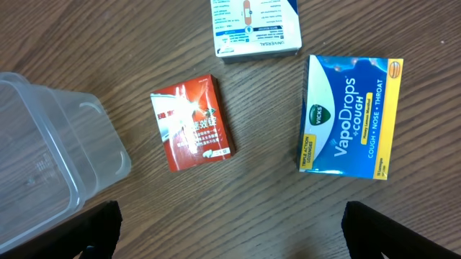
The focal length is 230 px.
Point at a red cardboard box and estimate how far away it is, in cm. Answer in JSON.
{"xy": [189, 114], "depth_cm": 23.8}
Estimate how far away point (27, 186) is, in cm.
31.9
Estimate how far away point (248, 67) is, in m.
0.254
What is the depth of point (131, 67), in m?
0.278
